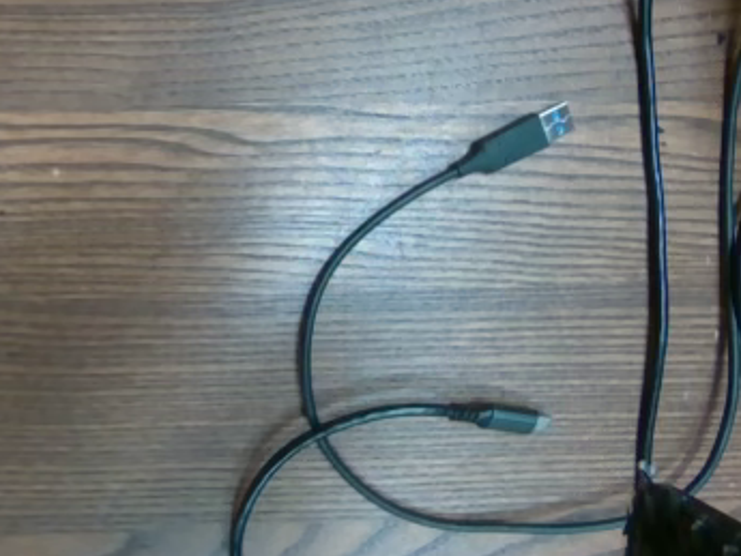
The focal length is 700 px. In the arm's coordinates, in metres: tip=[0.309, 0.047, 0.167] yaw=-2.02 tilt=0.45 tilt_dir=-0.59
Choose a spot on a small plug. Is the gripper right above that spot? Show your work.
Small plug: at (529, 134)
Going straight down, the gripper lands at: (267, 347)
Offset right in the picture: about 0.101 m
Offset up in the picture: about 0.083 m
Picture right, in the arm's axes = (cos(yaw), sin(yaw)) = (cos(-2.02), sin(-2.02)) = (-0.434, -0.901)
Picture up, in the arm's axes = (-sin(yaw), cos(yaw)) = (0.901, -0.434)
Move = offset right * picture right + offset up * picture up = 0.101 * (-0.434, -0.901) + 0.083 * (0.901, -0.434) = (0.031, -0.127) m
Goal = tip + move = (0.309, 0.047) + (0.031, -0.127) = (0.340, -0.080) m
Distance to move = sqrt(0.031^2 + (-0.127)^2) = 0.131 m
Lined up (within 0.02 m)? 0.131 >= 0.02, so no
